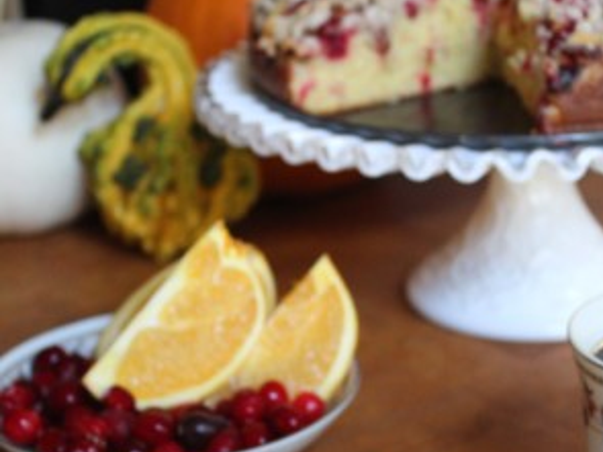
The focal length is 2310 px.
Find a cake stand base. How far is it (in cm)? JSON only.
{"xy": [522, 262], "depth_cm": 99.4}
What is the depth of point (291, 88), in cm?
98.1
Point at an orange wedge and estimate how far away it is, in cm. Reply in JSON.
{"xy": [189, 324], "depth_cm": 86.6}
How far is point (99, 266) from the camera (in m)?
1.101
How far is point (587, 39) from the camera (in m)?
0.941
